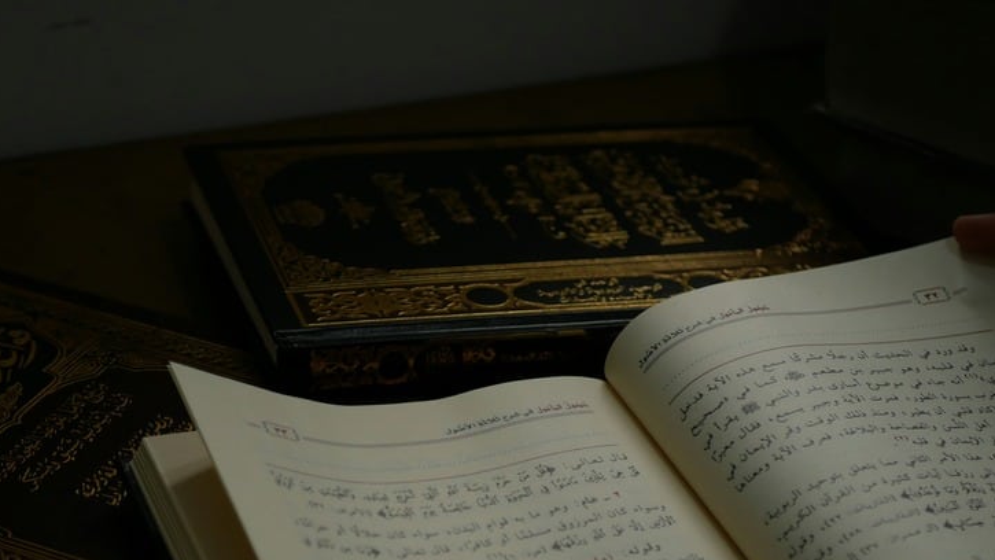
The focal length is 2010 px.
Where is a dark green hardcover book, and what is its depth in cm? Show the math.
Position in the image: (490, 247)
Edges: (227, 268), (833, 210)
Size in the image = sqrt((833 - 227)**2 + (268 - 210)**2) = 609 px
Actual size ~ 22.4 cm
Distance from the camera = focal length * actual size / size in the image = 2010 * 22.4 / 609 = 73.9 cm
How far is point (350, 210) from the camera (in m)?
0.75
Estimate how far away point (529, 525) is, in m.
0.60
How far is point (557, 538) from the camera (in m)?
0.60
